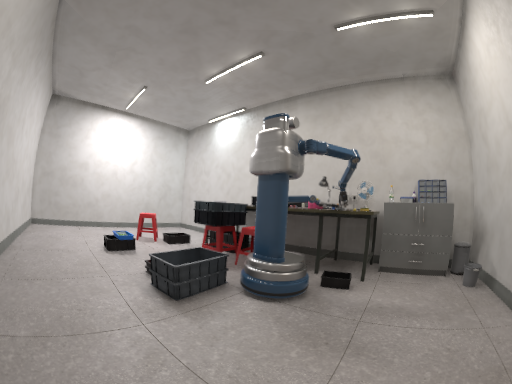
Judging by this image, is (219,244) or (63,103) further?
(63,103)

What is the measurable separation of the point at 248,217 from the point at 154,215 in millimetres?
1762

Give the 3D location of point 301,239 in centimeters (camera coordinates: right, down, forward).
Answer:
(73.8, 77.1, 324.0)

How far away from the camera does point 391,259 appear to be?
1969 mm

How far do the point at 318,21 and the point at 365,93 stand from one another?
4.889ft

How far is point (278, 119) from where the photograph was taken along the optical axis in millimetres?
1686

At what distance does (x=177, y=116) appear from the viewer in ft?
15.212

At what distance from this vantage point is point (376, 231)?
251.3 cm

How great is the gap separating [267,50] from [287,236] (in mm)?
2888

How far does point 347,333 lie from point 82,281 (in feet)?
6.598

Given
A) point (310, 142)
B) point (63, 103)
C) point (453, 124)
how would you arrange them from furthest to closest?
point (63, 103)
point (453, 124)
point (310, 142)

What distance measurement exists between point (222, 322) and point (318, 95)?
3527 millimetres

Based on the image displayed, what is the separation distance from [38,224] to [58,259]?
100.87 inches

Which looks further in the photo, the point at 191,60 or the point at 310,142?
the point at 191,60

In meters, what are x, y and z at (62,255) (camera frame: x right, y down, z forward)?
(-2.218, 0.728, 1.548)

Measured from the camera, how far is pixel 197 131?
17.629 ft

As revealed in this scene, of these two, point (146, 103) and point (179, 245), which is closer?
point (179, 245)

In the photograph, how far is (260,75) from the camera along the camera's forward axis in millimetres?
2950

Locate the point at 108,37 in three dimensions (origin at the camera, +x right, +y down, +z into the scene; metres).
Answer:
(-1.965, -2.059, 1.696)

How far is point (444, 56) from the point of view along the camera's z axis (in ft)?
4.910

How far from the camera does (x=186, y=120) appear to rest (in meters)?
4.911

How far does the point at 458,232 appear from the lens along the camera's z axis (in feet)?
5.714

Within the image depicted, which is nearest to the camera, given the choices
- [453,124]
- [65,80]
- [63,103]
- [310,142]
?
[310,142]
